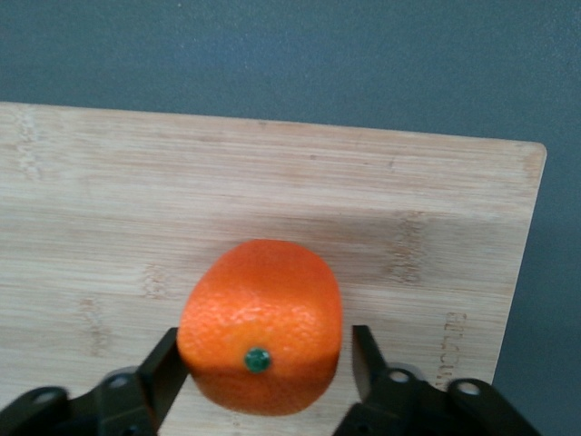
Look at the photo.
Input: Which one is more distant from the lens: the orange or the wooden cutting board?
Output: the wooden cutting board
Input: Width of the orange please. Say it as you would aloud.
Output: six centimetres
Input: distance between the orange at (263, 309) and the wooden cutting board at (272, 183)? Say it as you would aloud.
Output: seven centimetres
